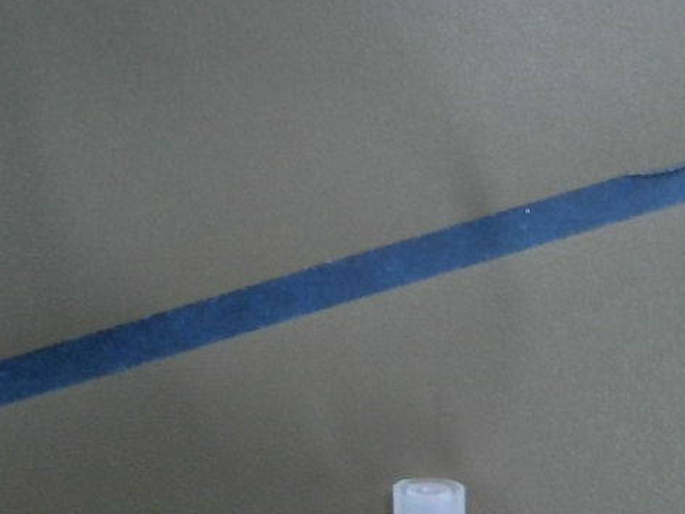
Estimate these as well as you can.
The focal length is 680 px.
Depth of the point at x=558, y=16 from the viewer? About 6.3in from the camera.
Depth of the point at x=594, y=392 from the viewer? About 6.1in from the camera.
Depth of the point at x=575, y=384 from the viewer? About 6.1in from the camera.
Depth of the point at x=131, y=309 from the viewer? About 6.3in from the camera.
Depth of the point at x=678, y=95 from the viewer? About 6.2in from the camera.
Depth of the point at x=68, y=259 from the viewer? About 6.3in from the camera.
